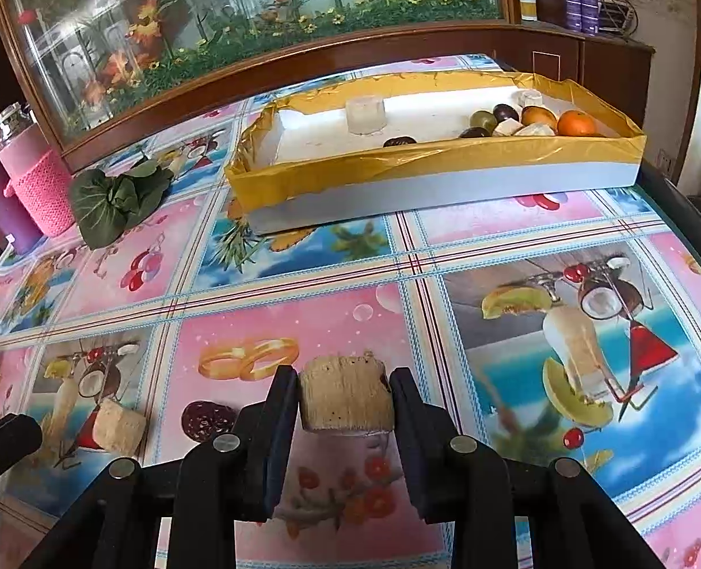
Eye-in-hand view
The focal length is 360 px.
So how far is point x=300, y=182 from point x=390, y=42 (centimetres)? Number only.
104.8
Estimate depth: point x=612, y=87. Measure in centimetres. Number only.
88.4
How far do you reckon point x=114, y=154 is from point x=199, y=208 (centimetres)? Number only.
33.3
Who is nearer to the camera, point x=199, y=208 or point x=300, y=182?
point x=300, y=182
